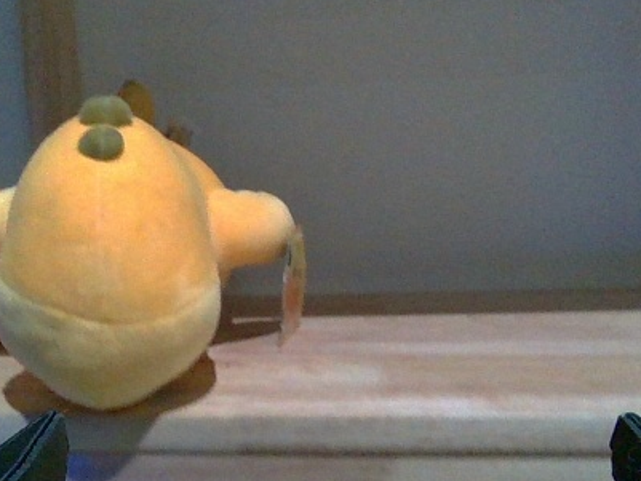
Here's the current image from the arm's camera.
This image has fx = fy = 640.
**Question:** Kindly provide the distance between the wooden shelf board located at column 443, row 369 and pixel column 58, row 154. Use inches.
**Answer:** 8.0

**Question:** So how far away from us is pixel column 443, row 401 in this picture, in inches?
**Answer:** 10.6

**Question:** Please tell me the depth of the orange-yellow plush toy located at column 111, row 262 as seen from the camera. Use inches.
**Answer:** 9.3

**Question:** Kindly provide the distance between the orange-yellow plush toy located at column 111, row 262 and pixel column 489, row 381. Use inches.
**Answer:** 7.0

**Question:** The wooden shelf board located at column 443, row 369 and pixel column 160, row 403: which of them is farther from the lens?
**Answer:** wooden shelf board located at column 443, row 369

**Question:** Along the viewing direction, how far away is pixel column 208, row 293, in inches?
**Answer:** 10.6

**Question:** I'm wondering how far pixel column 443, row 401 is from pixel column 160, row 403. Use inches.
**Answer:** 4.9

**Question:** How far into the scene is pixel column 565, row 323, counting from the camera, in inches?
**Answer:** 16.3

